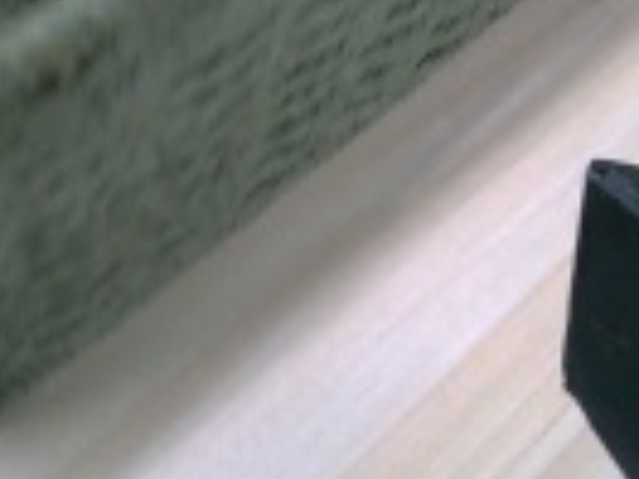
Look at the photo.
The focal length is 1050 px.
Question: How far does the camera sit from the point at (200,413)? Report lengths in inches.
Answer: The estimated depth of the point at (200,413) from the camera is 8.8 inches.

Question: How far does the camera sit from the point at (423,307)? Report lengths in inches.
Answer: The estimated depth of the point at (423,307) from the camera is 9.6 inches.

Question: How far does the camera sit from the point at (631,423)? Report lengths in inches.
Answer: The estimated depth of the point at (631,423) from the camera is 3.8 inches.

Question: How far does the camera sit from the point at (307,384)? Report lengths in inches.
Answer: The estimated depth of the point at (307,384) from the camera is 9.1 inches.

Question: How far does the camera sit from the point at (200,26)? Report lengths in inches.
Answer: The estimated depth of the point at (200,26) from the camera is 5.6 inches.

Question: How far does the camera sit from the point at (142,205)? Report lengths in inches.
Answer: The estimated depth of the point at (142,205) from the camera is 7.0 inches.

